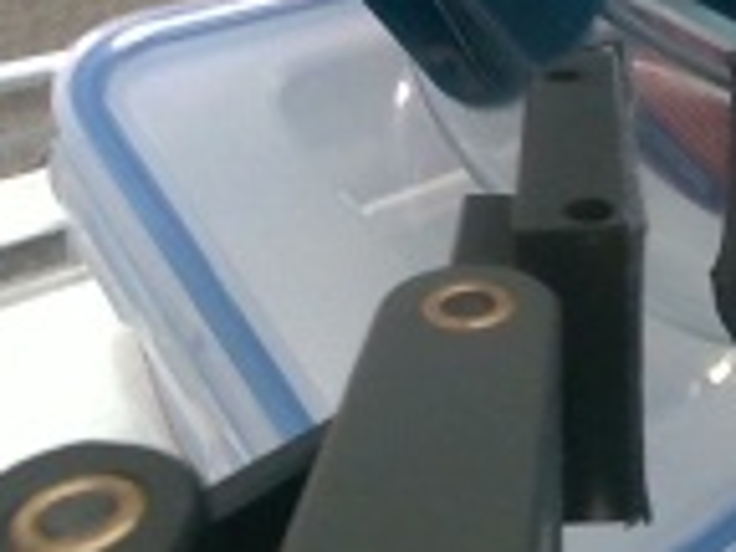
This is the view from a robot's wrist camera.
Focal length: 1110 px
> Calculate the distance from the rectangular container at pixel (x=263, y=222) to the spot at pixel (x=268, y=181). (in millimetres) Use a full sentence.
Going straight from the rectangular container at pixel (x=263, y=222) to the spot at pixel (x=268, y=181) covers 8 millimetres.
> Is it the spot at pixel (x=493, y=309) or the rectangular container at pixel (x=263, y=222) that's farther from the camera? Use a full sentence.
Comparing the spot at pixel (x=493, y=309) with the rectangular container at pixel (x=263, y=222), the object at greater depth is the rectangular container at pixel (x=263, y=222).
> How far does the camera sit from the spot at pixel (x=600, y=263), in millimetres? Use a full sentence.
The distance from the camera to the spot at pixel (x=600, y=263) is 79 millimetres.
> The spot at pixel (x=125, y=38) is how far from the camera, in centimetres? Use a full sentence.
The spot at pixel (x=125, y=38) sits 18.2 centimetres from the camera.
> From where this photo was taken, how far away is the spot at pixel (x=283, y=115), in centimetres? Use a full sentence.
The distance between the lens and the spot at pixel (x=283, y=115) is 17.7 centimetres.
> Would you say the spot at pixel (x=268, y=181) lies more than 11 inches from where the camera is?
nope
